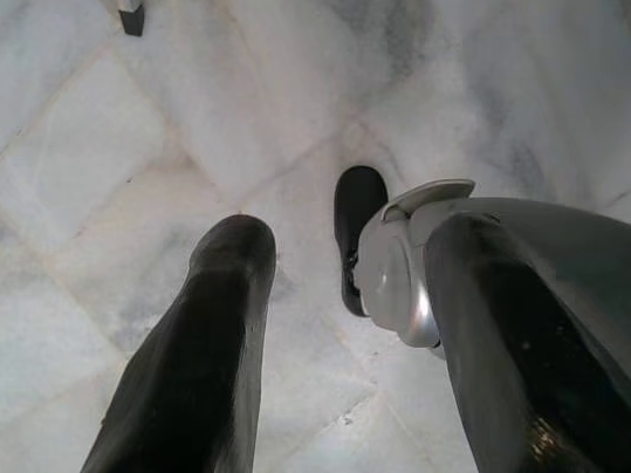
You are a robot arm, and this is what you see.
depth to point (160, 217):
0.62 m
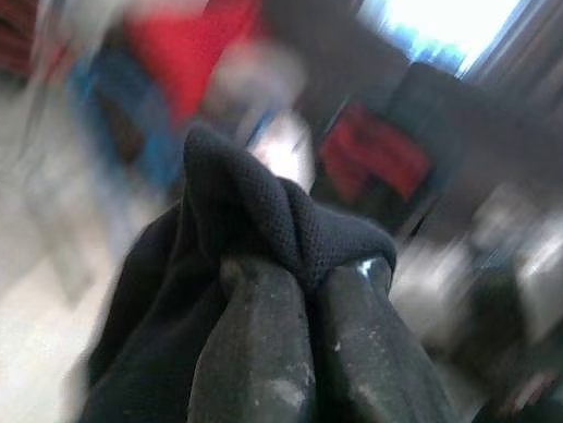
depth to point (370, 240):
0.10 m
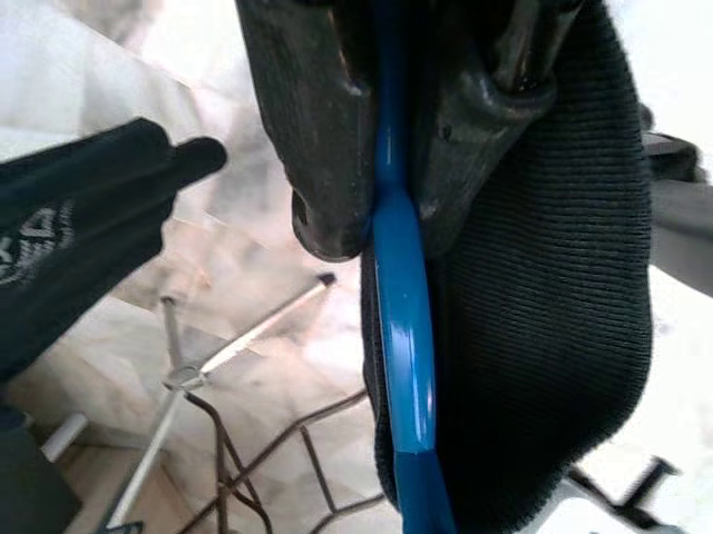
depth to point (627, 413):
0.10 m
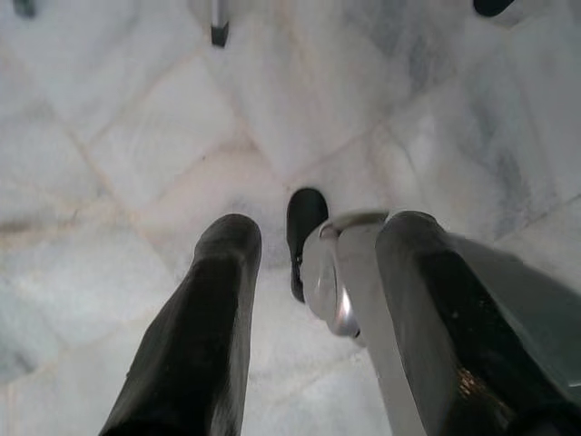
depth to point (161, 17):
0.60 m
